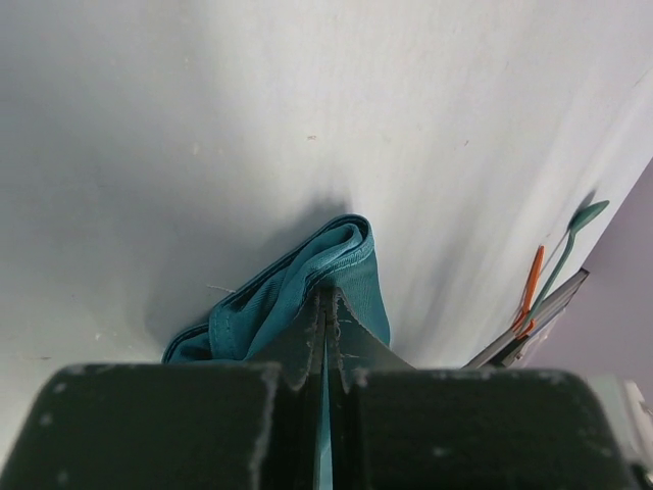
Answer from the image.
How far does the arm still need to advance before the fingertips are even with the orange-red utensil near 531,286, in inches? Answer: 5.7 inches.
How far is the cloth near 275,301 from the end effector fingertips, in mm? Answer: 21 millimetres.
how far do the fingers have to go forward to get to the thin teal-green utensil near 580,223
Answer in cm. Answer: 18.2 centimetres.
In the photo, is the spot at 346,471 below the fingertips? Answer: Yes.
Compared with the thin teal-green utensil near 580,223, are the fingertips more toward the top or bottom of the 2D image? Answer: Bottom.
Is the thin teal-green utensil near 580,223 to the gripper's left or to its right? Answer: Right.
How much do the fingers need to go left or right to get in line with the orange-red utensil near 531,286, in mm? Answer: 215 millimetres right.
